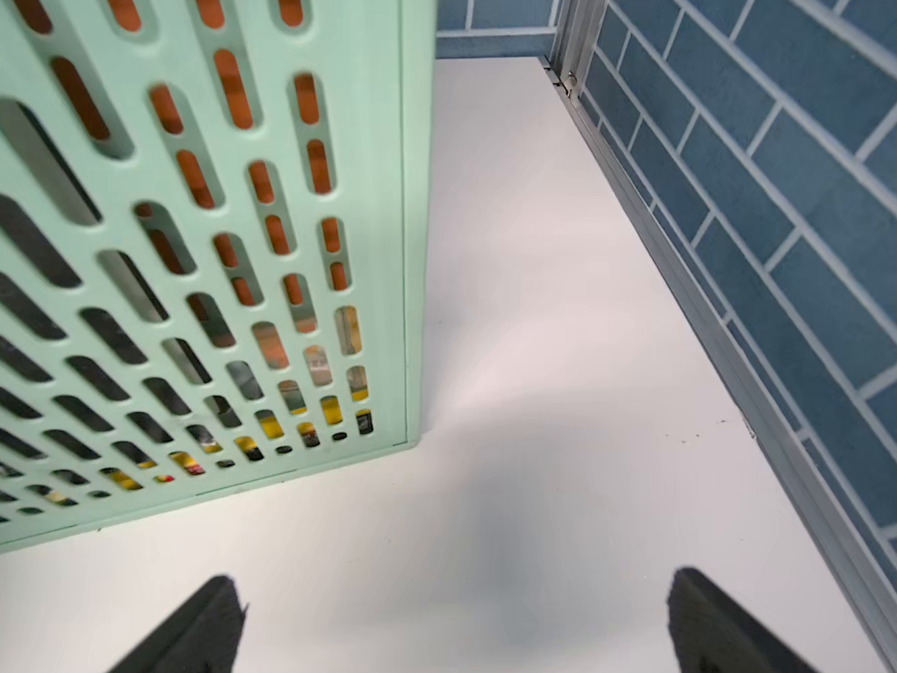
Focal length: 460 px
Input: Do you know how far the fingertips are from the mint file holder @ <81, 204>?
A) 107 mm
B) 170 mm
Output: A) 107 mm
